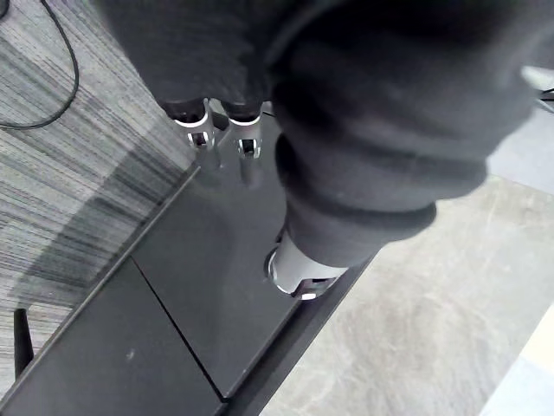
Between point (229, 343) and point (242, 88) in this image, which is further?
point (229, 343)

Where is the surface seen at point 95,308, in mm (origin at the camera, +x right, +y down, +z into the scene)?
(-324, 155, 452)

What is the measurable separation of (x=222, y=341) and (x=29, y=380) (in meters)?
0.401

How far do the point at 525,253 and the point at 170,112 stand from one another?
1.015ft

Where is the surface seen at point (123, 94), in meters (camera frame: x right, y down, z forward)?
(-0.360, -0.275, 0.588)

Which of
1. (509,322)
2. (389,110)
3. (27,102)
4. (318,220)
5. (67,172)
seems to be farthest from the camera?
(67,172)

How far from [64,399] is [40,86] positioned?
0.549m

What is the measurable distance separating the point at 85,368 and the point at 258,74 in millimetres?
519

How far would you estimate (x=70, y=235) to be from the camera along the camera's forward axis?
2.153 feet

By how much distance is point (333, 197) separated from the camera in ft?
0.221

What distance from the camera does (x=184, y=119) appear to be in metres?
0.122

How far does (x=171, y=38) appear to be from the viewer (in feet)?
0.212

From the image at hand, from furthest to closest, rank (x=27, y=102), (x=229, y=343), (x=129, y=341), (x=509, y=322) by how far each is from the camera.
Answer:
(x=27, y=102) → (x=129, y=341) → (x=229, y=343) → (x=509, y=322)

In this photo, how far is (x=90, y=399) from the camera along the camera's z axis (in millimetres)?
372

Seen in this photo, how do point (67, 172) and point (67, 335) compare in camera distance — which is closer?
point (67, 335)

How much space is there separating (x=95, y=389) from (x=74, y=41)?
23.87 inches

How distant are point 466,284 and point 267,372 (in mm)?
223

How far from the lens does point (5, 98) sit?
0.467 meters

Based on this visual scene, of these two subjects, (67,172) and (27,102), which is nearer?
(27,102)

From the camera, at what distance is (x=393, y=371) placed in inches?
9.63

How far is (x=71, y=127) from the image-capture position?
1.820 feet

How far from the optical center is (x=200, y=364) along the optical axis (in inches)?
12.91

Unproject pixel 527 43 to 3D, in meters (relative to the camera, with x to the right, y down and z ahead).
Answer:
(0.041, -0.029, 0.043)
